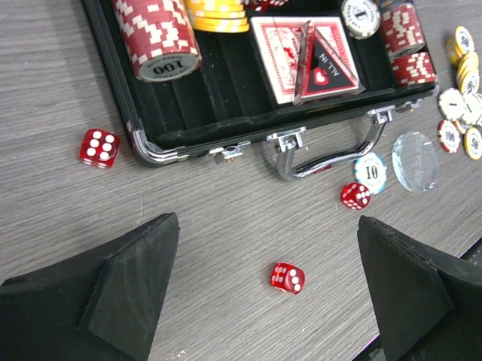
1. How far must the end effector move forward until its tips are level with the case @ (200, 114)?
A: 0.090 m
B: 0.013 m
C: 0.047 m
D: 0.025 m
A
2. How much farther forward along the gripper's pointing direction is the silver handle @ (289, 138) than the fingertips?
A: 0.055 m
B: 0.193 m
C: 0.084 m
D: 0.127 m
C
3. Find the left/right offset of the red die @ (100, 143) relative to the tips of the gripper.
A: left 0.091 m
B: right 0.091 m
A
